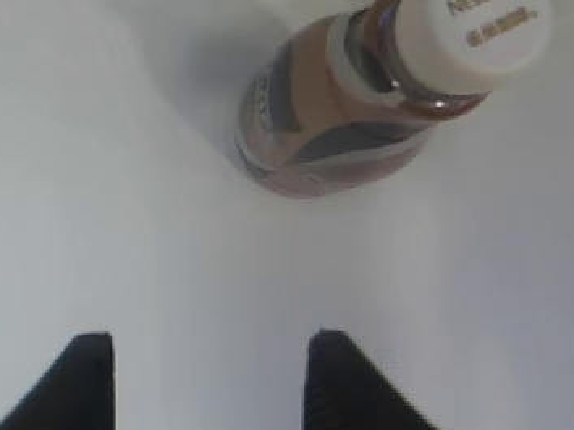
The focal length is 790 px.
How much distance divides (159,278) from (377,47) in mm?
156

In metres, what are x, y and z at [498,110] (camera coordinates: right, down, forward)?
(0.095, -0.048, 0.375)

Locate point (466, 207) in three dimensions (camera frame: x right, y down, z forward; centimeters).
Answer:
(7.9, -0.4, 36.7)

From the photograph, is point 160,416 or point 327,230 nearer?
point 160,416

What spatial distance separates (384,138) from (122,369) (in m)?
0.151

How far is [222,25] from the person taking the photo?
1.125ft

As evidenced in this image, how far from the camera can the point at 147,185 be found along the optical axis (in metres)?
0.329

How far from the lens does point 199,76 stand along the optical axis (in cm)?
33.8

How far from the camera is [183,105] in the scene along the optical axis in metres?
0.336

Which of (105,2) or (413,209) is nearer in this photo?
(105,2)

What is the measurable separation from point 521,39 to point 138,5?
193mm

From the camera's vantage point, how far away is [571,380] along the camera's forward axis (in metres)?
0.373

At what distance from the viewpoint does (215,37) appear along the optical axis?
342 millimetres

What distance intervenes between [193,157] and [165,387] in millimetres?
96

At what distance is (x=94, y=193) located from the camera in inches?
12.70

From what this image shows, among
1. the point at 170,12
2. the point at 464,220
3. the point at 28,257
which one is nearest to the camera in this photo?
the point at 28,257

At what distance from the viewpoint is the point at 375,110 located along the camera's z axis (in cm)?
22.3

